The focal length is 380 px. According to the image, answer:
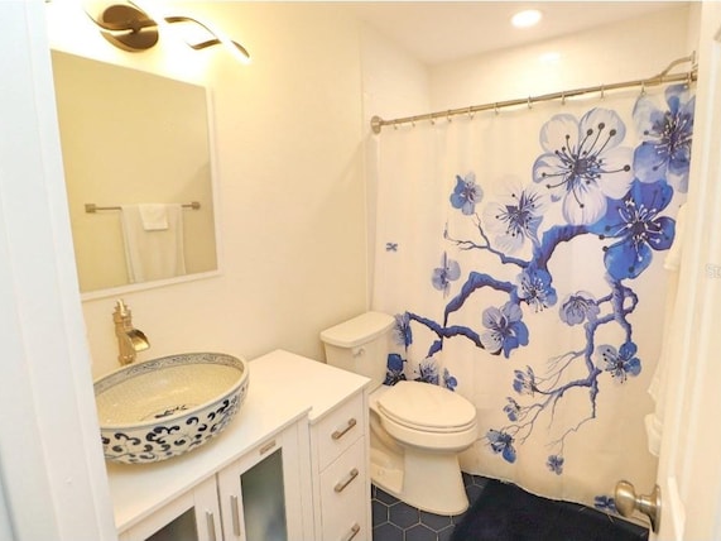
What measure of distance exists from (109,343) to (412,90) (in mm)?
2212

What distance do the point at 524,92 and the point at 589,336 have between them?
156cm

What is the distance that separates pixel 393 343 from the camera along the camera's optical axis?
2.18 m

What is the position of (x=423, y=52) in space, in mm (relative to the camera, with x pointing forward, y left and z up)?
(2387, -408, 1392)

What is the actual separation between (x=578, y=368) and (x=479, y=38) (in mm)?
1899

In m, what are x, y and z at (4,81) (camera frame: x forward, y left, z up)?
(0.37, 0.34, 0.18)

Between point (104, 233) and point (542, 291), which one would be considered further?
point (542, 291)

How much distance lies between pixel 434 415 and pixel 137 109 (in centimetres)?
166

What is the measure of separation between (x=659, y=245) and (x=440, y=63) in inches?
73.1

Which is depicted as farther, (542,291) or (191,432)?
(542,291)

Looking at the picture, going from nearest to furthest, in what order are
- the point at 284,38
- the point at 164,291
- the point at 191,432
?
the point at 191,432, the point at 164,291, the point at 284,38

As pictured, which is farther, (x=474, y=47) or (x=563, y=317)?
(x=474, y=47)

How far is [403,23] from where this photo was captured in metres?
2.02

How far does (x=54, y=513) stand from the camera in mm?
428

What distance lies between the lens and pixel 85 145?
110cm

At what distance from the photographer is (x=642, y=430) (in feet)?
5.20

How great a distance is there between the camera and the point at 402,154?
203 cm

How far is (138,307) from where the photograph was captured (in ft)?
4.08

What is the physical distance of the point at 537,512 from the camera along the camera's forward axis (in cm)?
174

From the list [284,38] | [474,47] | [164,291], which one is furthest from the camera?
[474,47]

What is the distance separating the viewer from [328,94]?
1.87m

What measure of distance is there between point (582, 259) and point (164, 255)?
165 centimetres

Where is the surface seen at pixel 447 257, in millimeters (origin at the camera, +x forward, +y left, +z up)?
(1939, -457, 69)
